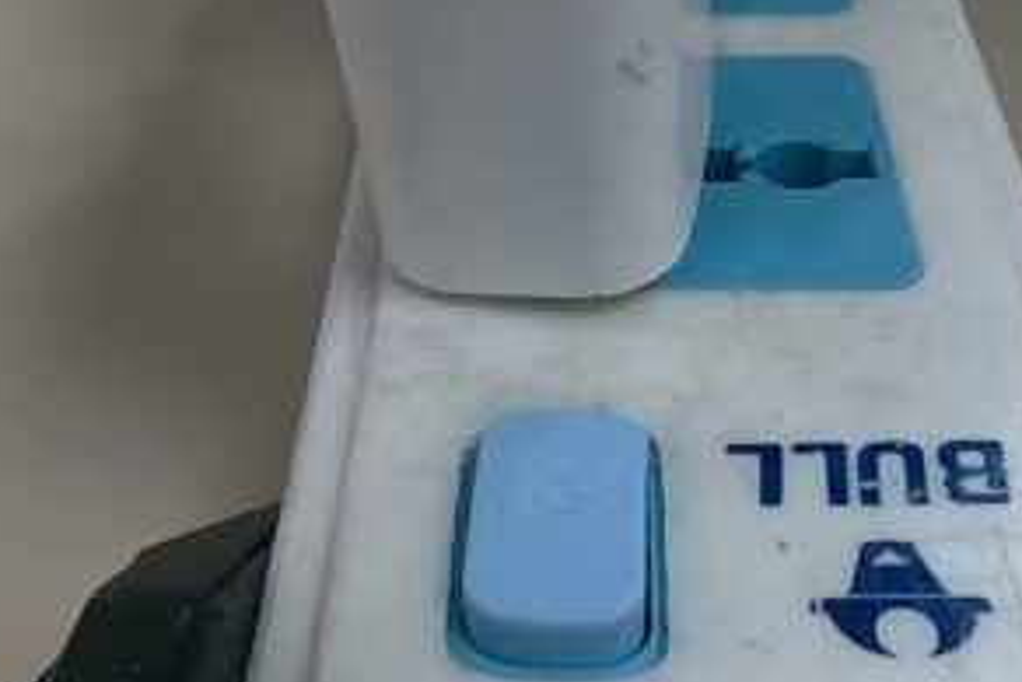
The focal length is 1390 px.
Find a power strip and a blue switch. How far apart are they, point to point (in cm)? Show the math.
Power strip: pixel (736, 638), depth ≈ 8.0 cm
Blue switch: pixel (561, 543), depth ≈ 8.2 cm
Gap in the image plane ≈ 1.1 cm
Depth gap = 8.2 - 8.0 = 0.2 cm
Distance = √(gap in the image plane² + depth gap²) = √(1.1² + 0.2²) = 1.1 cm
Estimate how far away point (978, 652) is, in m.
0.079
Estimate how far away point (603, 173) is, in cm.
9.4
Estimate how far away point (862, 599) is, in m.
0.082
